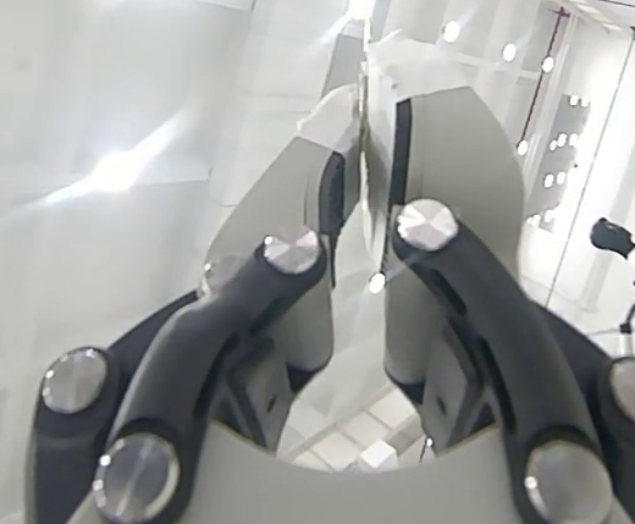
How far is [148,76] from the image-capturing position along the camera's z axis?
3606 millimetres

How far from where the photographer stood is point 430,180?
0.362 feet

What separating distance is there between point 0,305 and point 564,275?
215.46 inches

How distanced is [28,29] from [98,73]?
19.06 inches

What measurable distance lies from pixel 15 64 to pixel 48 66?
0.177 metres

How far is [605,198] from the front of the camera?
6.329m

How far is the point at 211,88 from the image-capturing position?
3.964 meters

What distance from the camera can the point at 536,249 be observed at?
22.010ft

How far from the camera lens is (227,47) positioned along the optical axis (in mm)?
3874

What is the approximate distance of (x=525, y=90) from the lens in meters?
6.567

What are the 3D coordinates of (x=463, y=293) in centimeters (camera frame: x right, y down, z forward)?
(2.1, 0.4, 8.8)

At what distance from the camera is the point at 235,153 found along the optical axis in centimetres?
420.6

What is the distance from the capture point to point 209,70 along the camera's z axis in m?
3.878

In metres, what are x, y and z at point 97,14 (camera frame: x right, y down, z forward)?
(-1.298, -1.417, 3.197)

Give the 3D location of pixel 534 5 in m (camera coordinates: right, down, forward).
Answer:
(2.555, -2.887, 6.197)
